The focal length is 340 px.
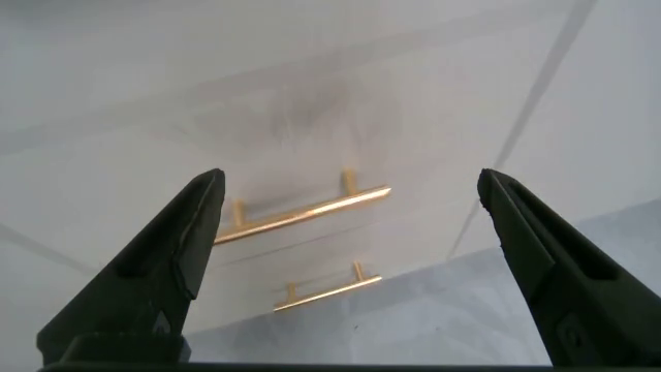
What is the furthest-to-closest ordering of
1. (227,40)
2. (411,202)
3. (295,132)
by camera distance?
(411,202), (295,132), (227,40)

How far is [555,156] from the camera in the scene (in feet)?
1.170

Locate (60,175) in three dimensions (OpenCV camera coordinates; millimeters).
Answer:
(-155, -6, 195)

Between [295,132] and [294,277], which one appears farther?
[294,277]

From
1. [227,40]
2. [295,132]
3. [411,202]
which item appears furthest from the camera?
[411,202]

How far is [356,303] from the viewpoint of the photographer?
679 mm

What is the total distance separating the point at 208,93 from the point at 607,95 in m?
0.330

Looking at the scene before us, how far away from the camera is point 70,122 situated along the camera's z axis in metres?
0.170

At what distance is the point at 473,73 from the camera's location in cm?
22.5

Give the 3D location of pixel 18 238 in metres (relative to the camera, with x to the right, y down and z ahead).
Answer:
(-0.209, 0.036, 0.226)

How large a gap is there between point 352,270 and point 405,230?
0.330ft

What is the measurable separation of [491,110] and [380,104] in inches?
3.96

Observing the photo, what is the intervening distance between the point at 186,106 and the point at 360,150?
126 mm

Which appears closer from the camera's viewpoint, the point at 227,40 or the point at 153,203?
the point at 227,40

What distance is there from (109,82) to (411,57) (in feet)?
0.529

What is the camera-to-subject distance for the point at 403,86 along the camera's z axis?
217 mm

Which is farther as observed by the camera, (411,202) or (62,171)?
(411,202)

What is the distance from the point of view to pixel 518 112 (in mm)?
274

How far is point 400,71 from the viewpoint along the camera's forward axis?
20.6cm

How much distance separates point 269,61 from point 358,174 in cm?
13.0

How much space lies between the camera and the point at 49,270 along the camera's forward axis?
26.4cm

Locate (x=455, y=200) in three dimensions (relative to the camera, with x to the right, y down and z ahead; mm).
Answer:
(143, 17, 376)

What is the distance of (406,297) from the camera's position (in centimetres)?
67.4
